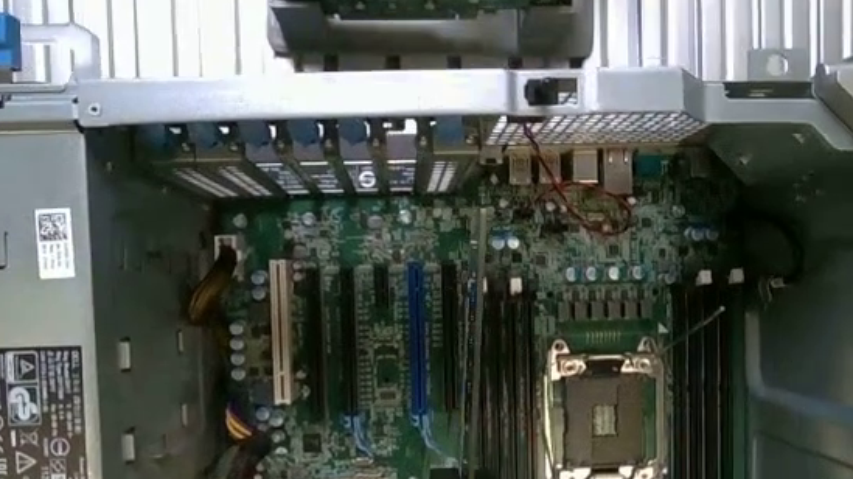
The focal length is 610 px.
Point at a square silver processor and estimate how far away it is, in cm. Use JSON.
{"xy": [598, 440], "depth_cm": 38.2}
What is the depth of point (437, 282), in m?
0.378
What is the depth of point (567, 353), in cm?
37.9
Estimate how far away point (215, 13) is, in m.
0.386
